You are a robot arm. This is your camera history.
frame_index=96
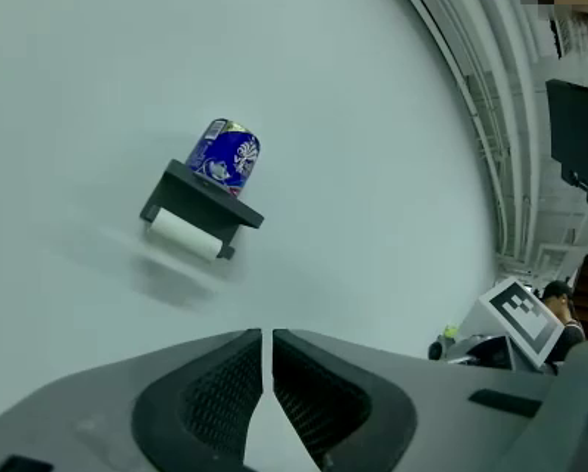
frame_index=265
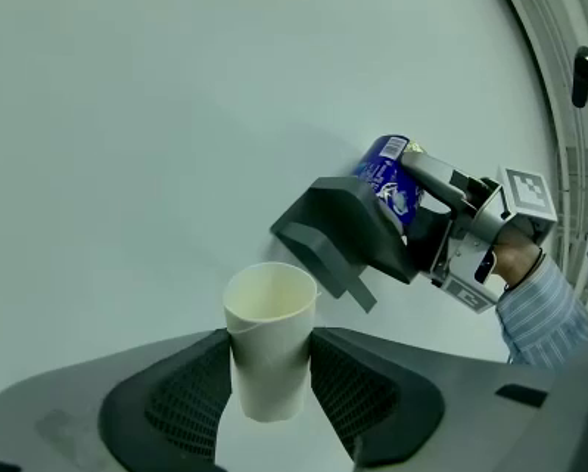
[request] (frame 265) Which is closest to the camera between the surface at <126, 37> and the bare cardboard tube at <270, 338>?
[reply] Pretty sure it's the bare cardboard tube at <270, 338>.
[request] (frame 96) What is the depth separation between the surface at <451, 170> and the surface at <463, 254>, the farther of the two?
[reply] Depth difference is 12.1 in.
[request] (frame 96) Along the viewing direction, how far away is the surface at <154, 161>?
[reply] Approximately 12.4 in.
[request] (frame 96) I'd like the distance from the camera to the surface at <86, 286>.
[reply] Somewhere near 10.6 in.
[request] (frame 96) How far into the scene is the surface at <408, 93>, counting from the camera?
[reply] Estimated at 31.0 in.
